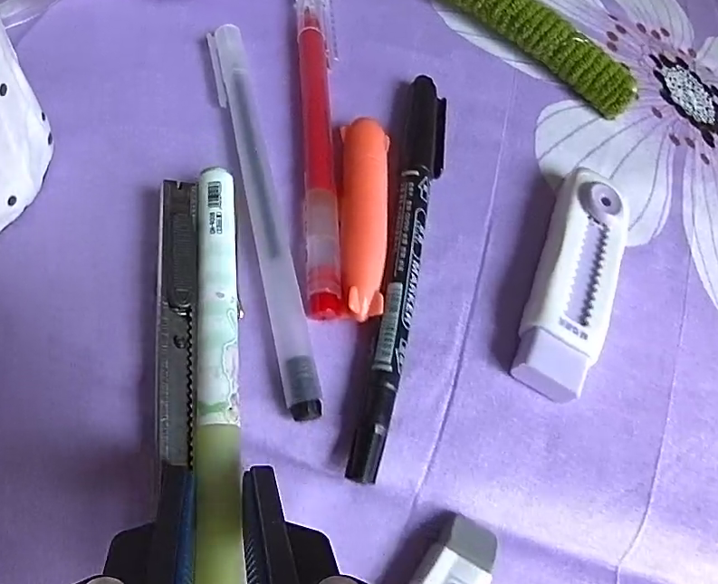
Operator: Which is at less depth: the black marker at (398, 282) or the spot at pixel (454, 19)? Reply in plain English.
Robot: Looking at the black marker at (398, 282) and the spot at pixel (454, 19), what sits nearer the lens is the black marker at (398, 282).
Operator: Kindly provide the distance between the green rubber grip at (220, 512) and the small white-and-grey eraser at (448, 567). Roughly is fine. Reply in plain English.
Robot: The distance separating the green rubber grip at (220, 512) and the small white-and-grey eraser at (448, 567) is roughly 6 centimetres.
Operator: The purple flower-print cloth at (539, 445) is how far from the camera? Roughly is fine. Reply in plain English.
Robot: In camera coordinates, the purple flower-print cloth at (539, 445) has a depth of 15 centimetres.
Operator: please estimate depth for the red pen at (317, 155)
Roughly is fine. Reply in plain English.
Robot: As far as I can tell, the red pen at (317, 155) is 17 centimetres from the camera.
Operator: Give me the depth of the stubby orange highlighter at (364, 214). Roughly is fine. Reply in plain English.
Robot: The range from the camera to the stubby orange highlighter at (364, 214) is 16 centimetres.
Operator: Is the small white-and-grey eraser at (448, 567) set back farther from the camera than the white correction tape dispenser at (570, 282)?
Robot: no
Operator: Between the dark grey utility cutter at (174, 318) and the green rubber grip at (220, 512), which is at greater depth? Reply in plain English.
Robot: Between the dark grey utility cutter at (174, 318) and the green rubber grip at (220, 512), the greater distance from the camera belongs to the dark grey utility cutter.
Operator: Find the real distance, not the image one, between the white correction tape dispenser at (570, 282) and the dark grey utility cutter at (174, 318). Roughly is fine. Reply in plain English.
Robot: The distance separating the white correction tape dispenser at (570, 282) and the dark grey utility cutter at (174, 318) is roughly 11 centimetres.
